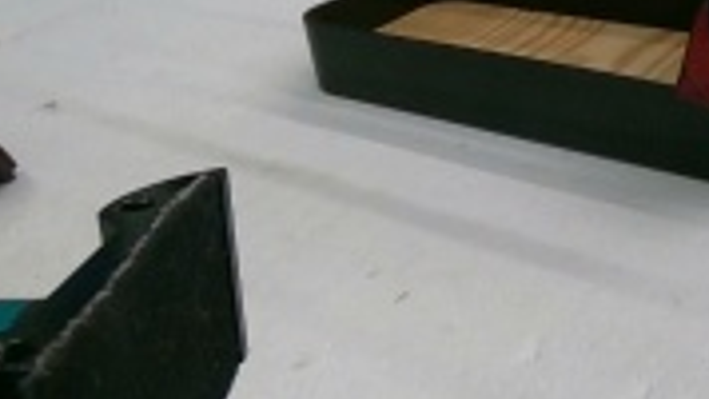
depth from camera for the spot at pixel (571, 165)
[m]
Roughly 0.276 m.
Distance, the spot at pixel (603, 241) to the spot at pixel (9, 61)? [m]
Roughly 0.329 m.
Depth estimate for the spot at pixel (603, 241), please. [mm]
Roughly 236 mm.
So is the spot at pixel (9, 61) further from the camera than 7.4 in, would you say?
Yes.
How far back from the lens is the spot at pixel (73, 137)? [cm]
Roughly 35.7 cm.
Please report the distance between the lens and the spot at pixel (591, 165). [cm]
Roughly 27.4 cm.
